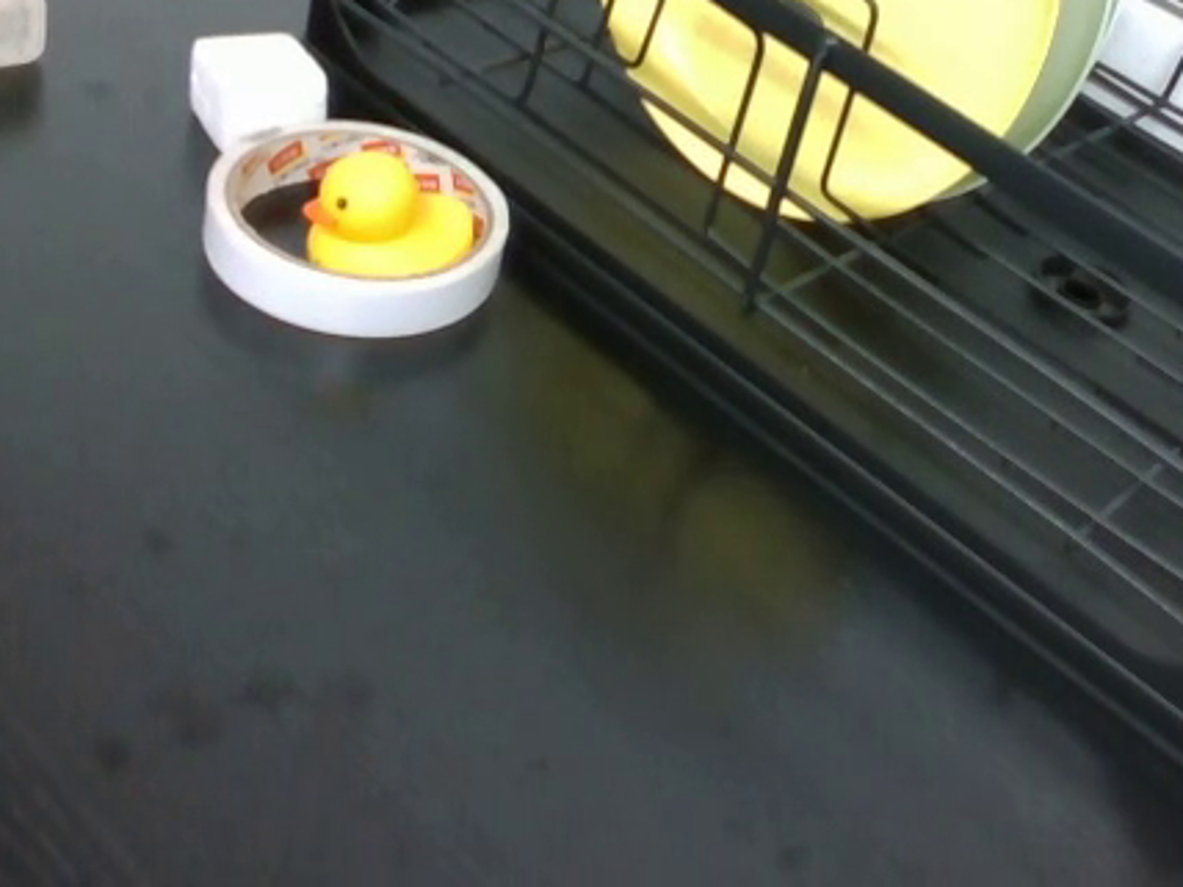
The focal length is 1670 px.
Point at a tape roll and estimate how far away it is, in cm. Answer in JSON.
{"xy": [319, 299], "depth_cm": 49.4}
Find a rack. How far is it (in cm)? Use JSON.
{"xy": [1173, 382], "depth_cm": 58.2}
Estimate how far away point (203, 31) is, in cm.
62.2
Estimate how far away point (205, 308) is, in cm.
49.4
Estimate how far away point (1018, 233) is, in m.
0.636
